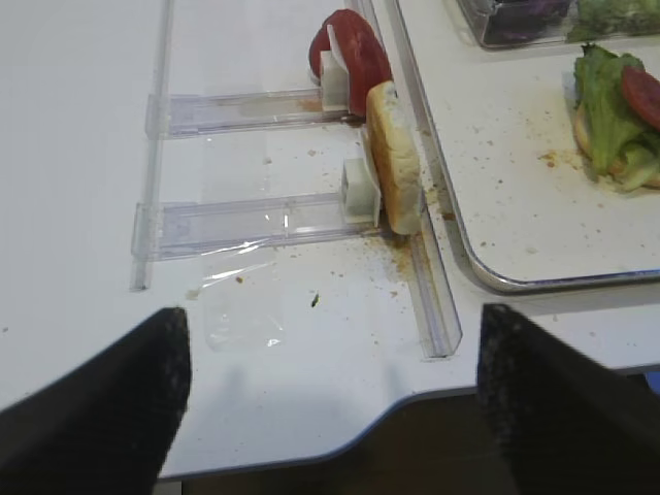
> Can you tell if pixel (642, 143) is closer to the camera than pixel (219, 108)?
Yes
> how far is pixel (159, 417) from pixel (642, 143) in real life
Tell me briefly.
As the crow flies, pixel (642, 143) to pixel (159, 417) is 33.9 centimetres.
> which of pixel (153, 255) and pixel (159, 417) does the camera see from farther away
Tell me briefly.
Comparing pixel (159, 417) and pixel (153, 255), the more distant object is pixel (153, 255).
